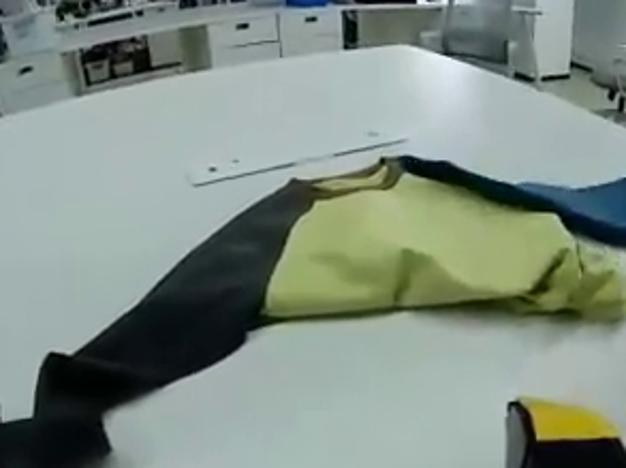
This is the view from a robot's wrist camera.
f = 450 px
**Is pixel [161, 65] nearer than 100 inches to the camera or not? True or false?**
false

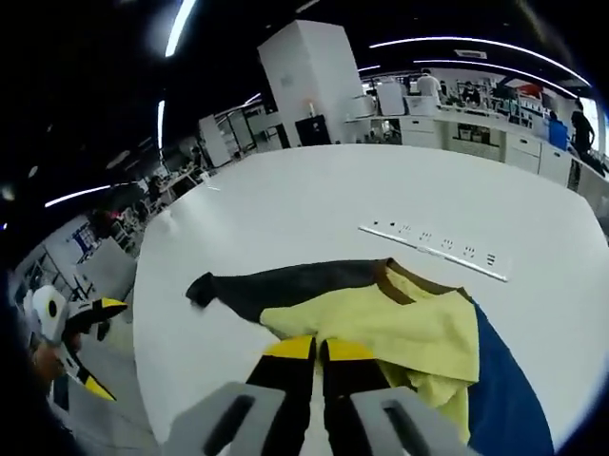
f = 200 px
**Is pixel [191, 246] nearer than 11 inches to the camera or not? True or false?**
false

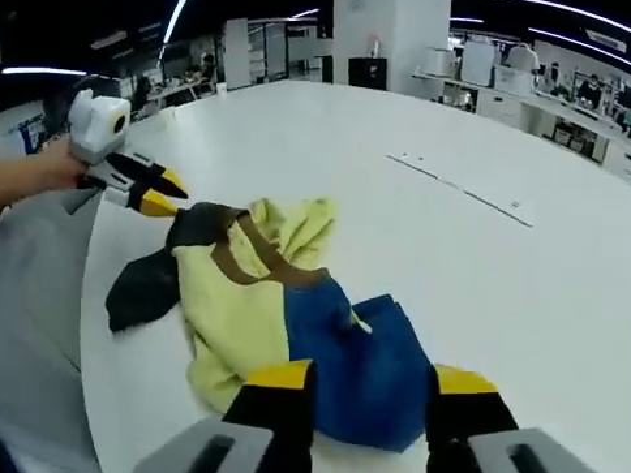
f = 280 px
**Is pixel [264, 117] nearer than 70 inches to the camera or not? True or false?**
true

